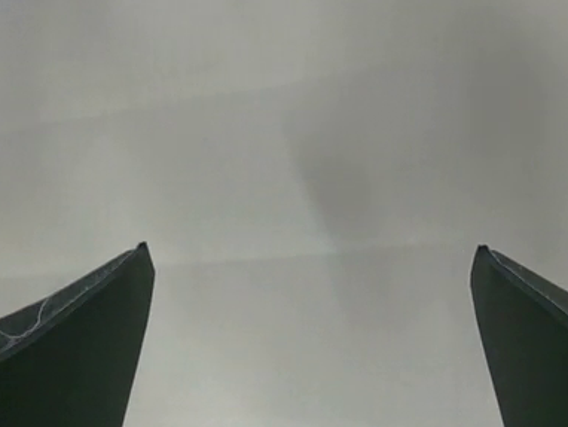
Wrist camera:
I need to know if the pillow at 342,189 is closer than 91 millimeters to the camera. No.
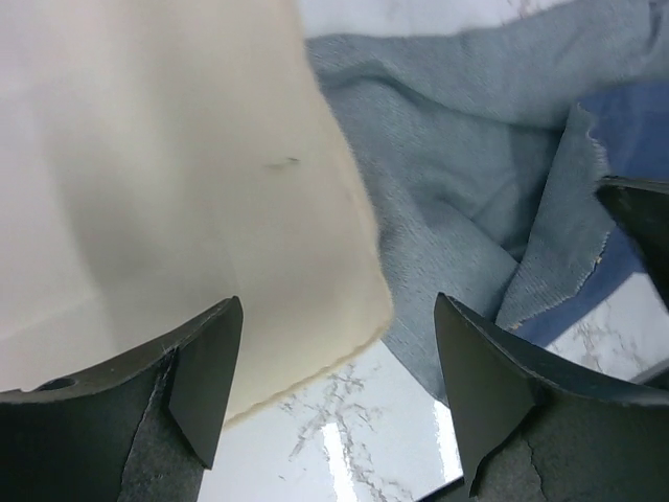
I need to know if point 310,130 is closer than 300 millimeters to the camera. Yes.
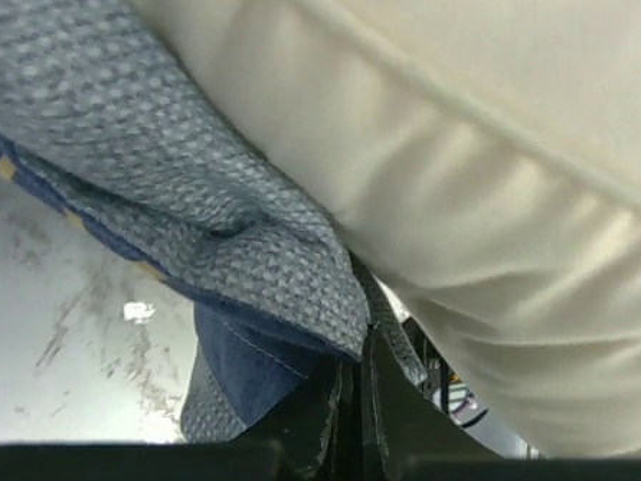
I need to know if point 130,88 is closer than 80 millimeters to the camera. No.
